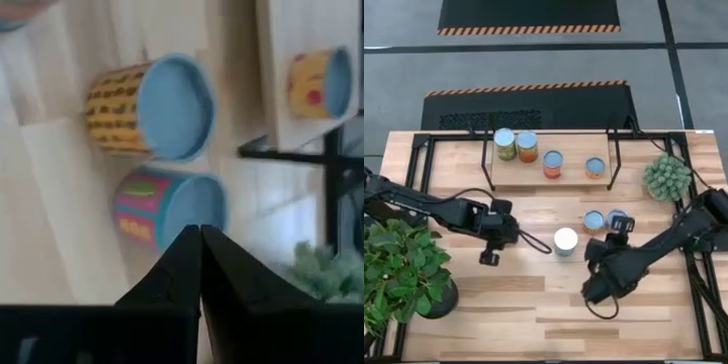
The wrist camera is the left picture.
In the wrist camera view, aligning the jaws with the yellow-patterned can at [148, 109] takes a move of two centimetres to the left and three centimetres up.
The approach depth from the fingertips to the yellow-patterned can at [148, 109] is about ten centimetres.
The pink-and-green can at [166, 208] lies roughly ten centimetres from the fingertips.
